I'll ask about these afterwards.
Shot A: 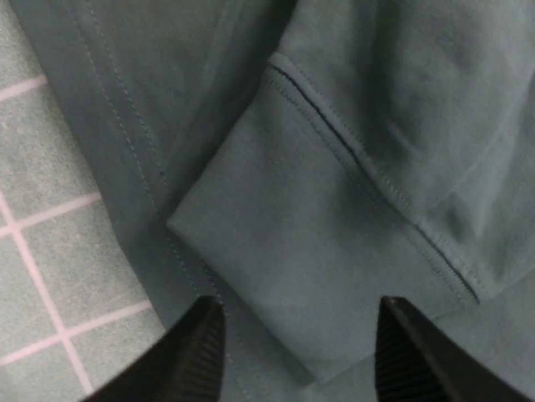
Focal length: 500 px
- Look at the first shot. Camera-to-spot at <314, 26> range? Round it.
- That's 15 centimeters.
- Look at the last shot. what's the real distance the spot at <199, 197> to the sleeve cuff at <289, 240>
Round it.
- Somewhere around 3 centimeters.
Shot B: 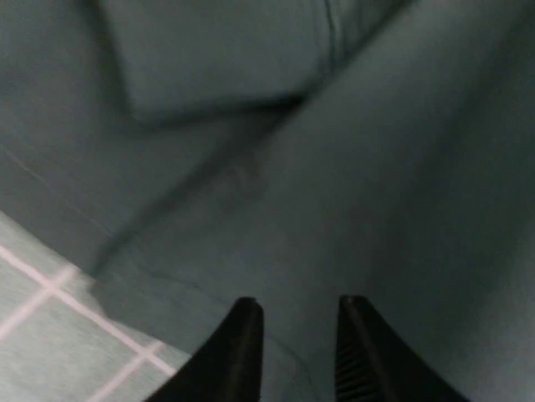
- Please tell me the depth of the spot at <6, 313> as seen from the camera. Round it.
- About 16 centimeters.
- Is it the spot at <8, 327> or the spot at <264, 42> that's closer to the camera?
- The spot at <264, 42>, I think.
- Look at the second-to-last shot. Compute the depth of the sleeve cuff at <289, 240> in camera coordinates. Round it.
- 16 centimeters, roughly.
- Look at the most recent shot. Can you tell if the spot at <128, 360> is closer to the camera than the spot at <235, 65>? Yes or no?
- No.
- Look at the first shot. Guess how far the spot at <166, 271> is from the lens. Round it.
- Close to 16 centimeters.
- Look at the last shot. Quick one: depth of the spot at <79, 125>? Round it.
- It's 14 centimeters away.
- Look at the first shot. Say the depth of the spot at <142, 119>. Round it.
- I'd estimate 16 centimeters.
